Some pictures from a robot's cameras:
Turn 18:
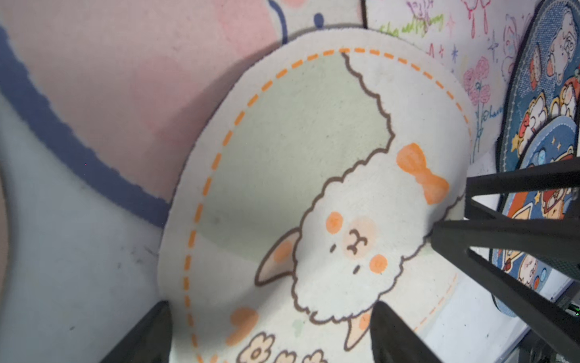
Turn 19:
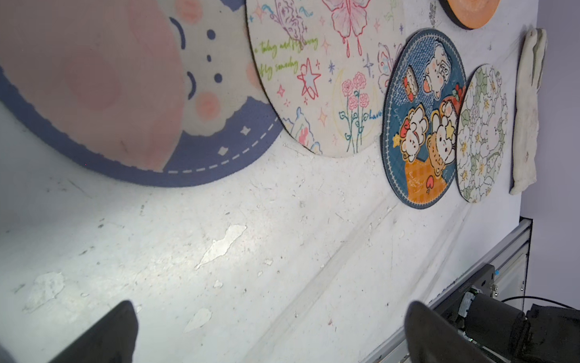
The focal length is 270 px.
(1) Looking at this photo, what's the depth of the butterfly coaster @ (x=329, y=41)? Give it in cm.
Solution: Approximately 20.0 centimeters
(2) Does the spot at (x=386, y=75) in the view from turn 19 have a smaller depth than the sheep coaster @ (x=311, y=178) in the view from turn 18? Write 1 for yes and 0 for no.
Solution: 0
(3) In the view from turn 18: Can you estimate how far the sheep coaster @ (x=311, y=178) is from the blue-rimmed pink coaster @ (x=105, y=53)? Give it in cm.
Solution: Approximately 8.0 centimeters
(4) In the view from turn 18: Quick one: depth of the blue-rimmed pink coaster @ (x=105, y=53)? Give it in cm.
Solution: Approximately 7.0 centimeters
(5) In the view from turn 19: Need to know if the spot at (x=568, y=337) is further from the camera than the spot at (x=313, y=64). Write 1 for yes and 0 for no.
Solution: 1
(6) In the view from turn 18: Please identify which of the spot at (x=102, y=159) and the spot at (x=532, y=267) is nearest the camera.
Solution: The spot at (x=102, y=159)
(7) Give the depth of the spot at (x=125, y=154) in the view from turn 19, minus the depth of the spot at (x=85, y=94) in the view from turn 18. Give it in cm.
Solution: 6.3 centimeters
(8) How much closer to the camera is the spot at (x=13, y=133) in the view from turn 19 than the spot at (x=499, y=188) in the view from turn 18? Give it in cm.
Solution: 5.9 centimeters
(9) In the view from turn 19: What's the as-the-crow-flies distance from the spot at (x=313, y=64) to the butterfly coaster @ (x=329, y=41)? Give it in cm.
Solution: Approximately 2.3 centimeters
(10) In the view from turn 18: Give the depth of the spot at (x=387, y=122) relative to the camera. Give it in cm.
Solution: Approximately 12.7 centimeters
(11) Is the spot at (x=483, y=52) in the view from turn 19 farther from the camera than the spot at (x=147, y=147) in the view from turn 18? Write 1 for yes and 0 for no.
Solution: 1
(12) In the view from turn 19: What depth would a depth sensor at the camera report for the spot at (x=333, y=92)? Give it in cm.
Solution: Approximately 21.0 centimeters
